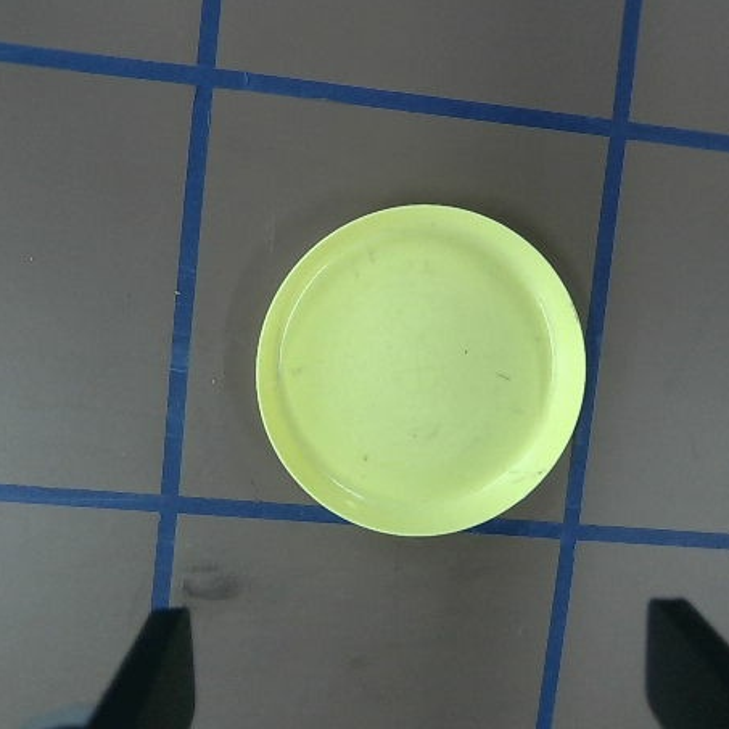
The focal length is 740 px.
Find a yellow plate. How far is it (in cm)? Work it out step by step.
Position in the image: (424, 359)
Edge pixels: (303, 488), (538, 252)
Size in pixels = √((538 - 303)² + (488 - 252)²) = 333 px
True size ≈ 18.7 cm
Depth = focal length × true size / size in pixels = 740 × 18.7 / 333 = 41.6 cm
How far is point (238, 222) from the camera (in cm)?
41.2
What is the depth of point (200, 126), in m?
0.405
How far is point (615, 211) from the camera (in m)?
0.433
